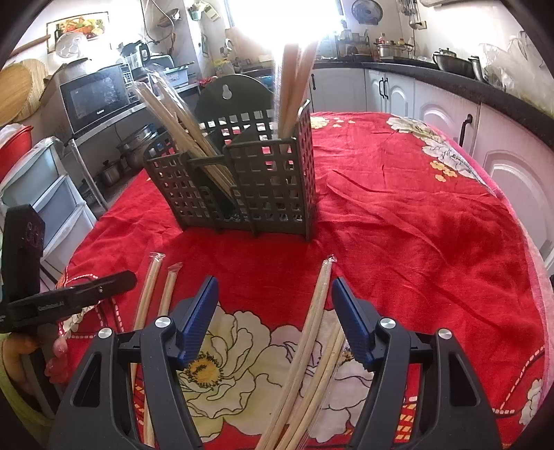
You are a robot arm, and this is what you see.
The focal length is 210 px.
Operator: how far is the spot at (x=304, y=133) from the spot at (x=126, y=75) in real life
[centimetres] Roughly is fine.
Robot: approx 122 centimetres
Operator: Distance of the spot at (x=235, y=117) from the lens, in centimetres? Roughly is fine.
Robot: Close to 21 centimetres.
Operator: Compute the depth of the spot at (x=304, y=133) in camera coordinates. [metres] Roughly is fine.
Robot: Roughly 0.17 metres from the viewpoint.
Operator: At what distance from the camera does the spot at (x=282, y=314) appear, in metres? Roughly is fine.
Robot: The depth is 0.16 metres.
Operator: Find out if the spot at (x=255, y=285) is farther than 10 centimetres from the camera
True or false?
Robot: true
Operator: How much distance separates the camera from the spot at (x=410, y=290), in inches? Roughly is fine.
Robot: Around 6 inches.
